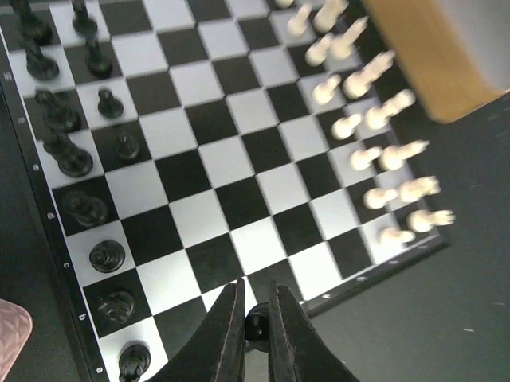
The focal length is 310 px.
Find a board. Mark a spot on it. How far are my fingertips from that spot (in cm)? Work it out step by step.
Where the fingertips would meet: at (258, 301), depth ≈ 9.6 cm
Board: at (241, 187), depth ≈ 22.2 cm
Ahead = object depth - fingertip depth = 22.2 - 9.6 = 12.6 cm
Right of the fingertips ≈ -1.1 cm
Down from the fingertips ≈ -3.7 cm
Total distance = √(ahead² + right² + down²) = √(12.6² + (-1.1)² + (-3.7)²) = 13.2 cm
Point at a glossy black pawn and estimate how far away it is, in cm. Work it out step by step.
Location: (107, 256)
Opposite edges: (107, 240), (107, 272)
Span in pixels = 272 - 240 = 32 px
Physical span ≈ 1.9 cm
Distance = focal length × physical span / span in pixels = 310 × 1.9 / 32 = 18.4 cm
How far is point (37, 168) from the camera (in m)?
0.191
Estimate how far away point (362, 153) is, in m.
0.245
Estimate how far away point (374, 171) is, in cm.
25.2
